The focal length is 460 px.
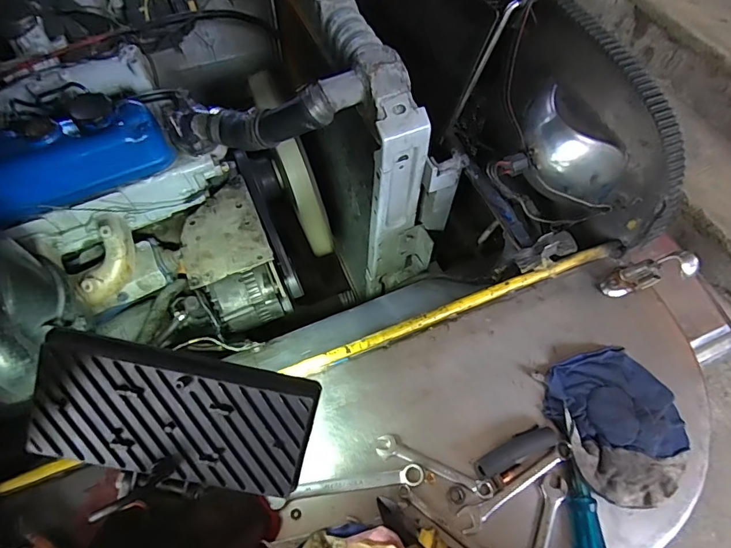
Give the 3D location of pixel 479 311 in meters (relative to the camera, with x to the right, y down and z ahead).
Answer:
(0.147, 0.049, 0.591)

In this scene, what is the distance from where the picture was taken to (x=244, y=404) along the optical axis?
0.36 m

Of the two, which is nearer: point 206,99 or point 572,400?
point 572,400

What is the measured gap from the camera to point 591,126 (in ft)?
1.97

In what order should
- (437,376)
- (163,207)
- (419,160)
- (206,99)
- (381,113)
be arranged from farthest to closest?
(206,99) > (163,207) > (419,160) > (381,113) > (437,376)

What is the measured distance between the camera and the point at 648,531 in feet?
1.55

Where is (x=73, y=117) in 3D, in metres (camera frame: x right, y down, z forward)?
(-0.444, -0.239, 0.694)

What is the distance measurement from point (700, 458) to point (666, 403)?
0.06 metres

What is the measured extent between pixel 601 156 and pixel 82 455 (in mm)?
648

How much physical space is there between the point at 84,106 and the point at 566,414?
31.50 inches

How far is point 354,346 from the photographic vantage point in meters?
0.56

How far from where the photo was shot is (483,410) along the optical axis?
522 mm

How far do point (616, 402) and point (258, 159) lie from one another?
0.79 meters

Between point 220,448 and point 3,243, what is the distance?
411 mm

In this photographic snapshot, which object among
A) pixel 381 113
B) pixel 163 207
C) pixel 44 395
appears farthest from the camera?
pixel 163 207

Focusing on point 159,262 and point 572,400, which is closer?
point 572,400

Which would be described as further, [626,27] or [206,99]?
[626,27]

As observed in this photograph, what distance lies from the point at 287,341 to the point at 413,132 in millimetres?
369

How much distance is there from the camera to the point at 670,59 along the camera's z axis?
1.82 meters

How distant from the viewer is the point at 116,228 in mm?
743

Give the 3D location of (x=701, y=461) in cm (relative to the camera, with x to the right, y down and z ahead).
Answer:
(37.2, 20.7, 50.4)

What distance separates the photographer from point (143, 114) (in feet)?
2.35

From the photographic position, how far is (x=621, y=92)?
22.06 inches
